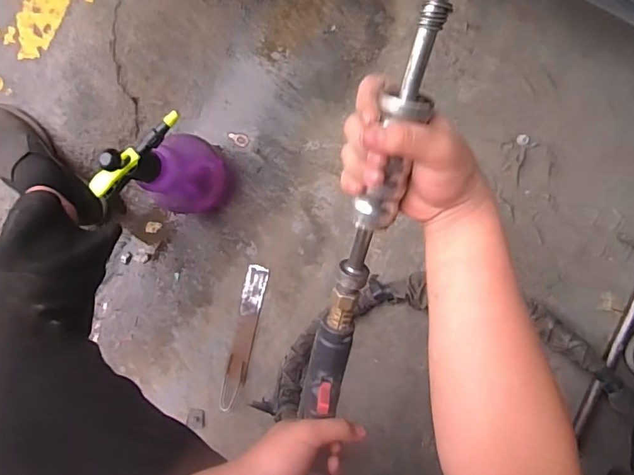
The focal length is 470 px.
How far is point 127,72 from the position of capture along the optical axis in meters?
0.848

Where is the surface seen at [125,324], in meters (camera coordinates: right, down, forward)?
(-0.372, 0.170, 0.900)

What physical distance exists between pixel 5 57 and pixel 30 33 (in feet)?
0.212

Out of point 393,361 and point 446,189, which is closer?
point 446,189

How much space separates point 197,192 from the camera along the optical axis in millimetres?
809

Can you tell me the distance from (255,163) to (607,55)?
0.585 metres

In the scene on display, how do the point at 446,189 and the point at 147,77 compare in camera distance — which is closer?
the point at 446,189

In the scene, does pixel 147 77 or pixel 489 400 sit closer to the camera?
pixel 489 400

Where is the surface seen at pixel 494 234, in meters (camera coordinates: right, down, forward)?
(0.153, -0.003, 0.413)

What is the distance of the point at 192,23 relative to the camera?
0.834m

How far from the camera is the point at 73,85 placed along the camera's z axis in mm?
840

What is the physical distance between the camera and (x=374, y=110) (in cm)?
38.3

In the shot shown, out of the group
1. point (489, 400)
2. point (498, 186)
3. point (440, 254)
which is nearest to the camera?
point (489, 400)

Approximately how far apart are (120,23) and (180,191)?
0.334 meters

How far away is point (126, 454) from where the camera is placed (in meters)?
0.520

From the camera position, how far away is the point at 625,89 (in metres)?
0.744

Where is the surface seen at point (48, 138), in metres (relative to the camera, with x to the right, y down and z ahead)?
(-0.498, -0.184, 0.854)

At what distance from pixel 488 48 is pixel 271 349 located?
61.9 centimetres

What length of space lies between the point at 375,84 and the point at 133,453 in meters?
0.473

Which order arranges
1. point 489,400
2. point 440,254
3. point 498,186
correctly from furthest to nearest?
point 498,186 > point 440,254 > point 489,400

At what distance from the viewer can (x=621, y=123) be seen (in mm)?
750

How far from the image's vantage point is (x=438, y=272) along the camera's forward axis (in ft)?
1.382

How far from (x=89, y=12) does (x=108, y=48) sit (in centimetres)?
6.9
